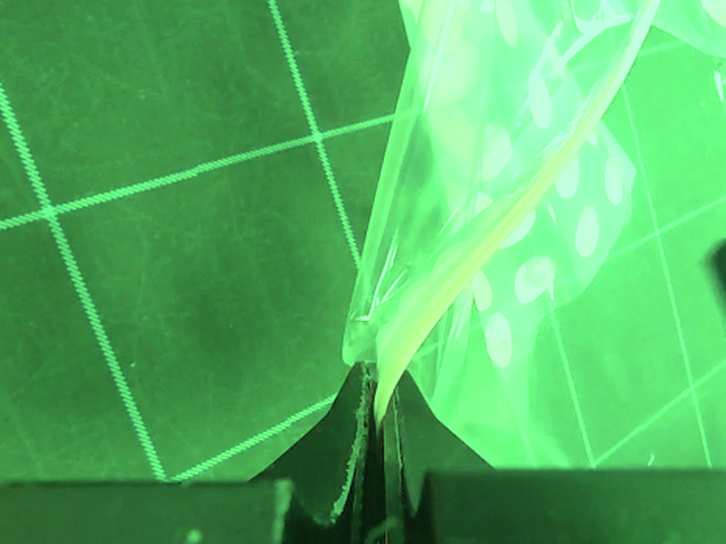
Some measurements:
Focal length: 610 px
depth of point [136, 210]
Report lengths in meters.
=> 0.232
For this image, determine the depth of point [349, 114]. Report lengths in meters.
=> 0.276
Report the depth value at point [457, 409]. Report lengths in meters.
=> 0.292
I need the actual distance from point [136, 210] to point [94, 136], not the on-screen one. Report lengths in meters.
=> 0.029
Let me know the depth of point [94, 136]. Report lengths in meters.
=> 0.226
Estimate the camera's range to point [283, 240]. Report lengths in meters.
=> 0.259
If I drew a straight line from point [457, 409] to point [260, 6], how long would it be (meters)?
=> 0.199
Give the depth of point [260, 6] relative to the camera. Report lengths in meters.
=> 0.258
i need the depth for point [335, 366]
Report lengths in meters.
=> 0.267
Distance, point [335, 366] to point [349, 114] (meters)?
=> 0.112
